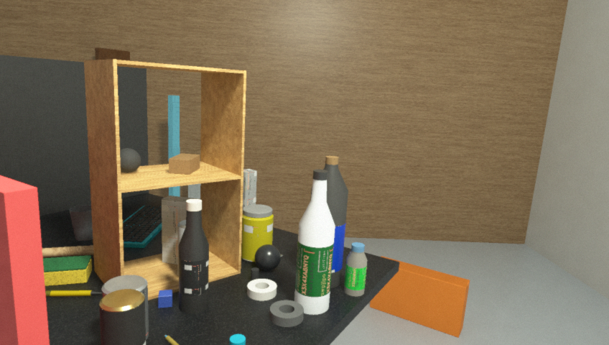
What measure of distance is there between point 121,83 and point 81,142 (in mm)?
266

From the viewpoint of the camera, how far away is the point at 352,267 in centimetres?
92.6

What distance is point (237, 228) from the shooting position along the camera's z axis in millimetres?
1000

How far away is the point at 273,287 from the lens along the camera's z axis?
0.919 meters

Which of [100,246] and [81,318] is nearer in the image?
[81,318]

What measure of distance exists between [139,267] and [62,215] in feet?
1.768

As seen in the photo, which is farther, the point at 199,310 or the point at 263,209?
the point at 263,209

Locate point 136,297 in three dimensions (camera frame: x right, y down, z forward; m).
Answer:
(-0.269, 0.199, 0.648)

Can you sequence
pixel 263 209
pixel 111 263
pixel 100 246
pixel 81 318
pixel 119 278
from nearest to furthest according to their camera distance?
pixel 119 278 < pixel 81 318 < pixel 111 263 < pixel 100 246 < pixel 263 209

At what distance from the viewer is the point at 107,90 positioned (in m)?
0.776

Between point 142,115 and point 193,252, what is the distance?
0.997 m

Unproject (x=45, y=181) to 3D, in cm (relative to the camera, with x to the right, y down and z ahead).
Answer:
(-85.5, 3.0, 133.8)

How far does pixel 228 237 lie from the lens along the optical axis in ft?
3.400

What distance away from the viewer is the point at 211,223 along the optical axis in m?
1.100

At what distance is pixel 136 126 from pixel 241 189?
840mm

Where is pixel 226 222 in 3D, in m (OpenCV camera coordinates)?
(-0.200, 0.128, 1.038)

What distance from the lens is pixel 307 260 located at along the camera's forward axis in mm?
830

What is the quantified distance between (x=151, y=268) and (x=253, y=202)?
0.408m

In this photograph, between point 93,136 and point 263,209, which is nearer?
point 93,136

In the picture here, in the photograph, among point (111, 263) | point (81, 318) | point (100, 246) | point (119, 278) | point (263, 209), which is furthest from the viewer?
point (263, 209)

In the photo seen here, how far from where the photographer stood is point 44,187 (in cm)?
134.0

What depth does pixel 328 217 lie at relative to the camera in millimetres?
829

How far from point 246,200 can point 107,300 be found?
68.7 cm
